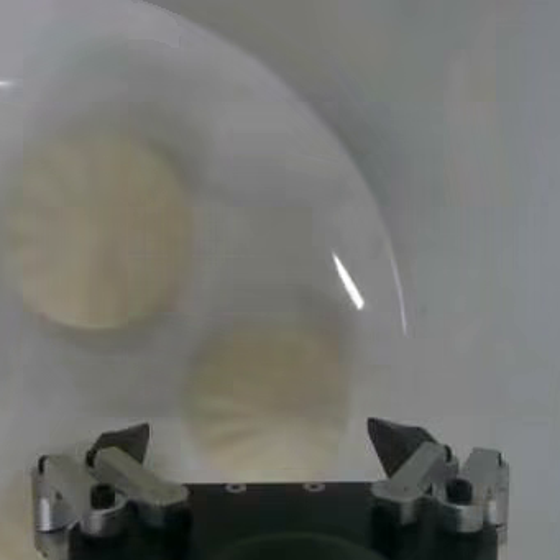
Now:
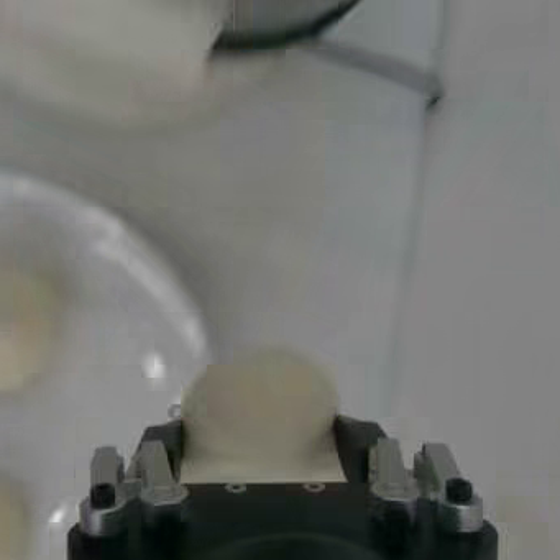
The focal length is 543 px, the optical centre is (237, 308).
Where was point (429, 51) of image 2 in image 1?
out of view
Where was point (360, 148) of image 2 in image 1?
out of view
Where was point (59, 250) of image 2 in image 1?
[185, 111]
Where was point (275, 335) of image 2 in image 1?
[474, 241]
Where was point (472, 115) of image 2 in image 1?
out of view
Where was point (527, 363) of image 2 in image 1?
out of view
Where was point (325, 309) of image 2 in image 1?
[537, 202]
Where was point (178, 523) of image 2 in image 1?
on the gripper
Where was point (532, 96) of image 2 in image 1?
out of view
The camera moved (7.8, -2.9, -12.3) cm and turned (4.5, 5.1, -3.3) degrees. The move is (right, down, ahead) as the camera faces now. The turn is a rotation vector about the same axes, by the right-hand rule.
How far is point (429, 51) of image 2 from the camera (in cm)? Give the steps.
In image 1: out of view, so can't triangulate
Depth ≈ 52.1 cm
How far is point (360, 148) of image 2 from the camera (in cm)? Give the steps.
In image 1: out of view, so can't triangulate
Depth ≈ 48.3 cm
